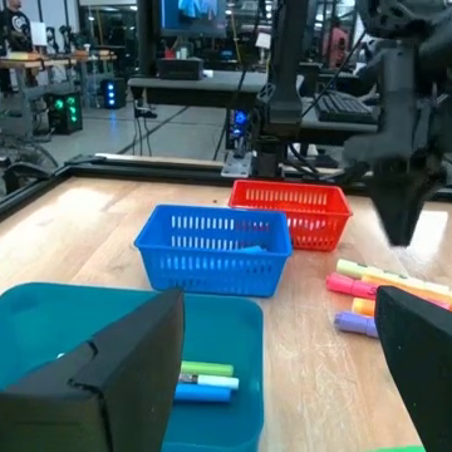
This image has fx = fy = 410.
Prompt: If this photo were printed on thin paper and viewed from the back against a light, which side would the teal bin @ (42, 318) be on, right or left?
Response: right

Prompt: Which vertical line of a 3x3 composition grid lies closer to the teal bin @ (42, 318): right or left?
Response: left

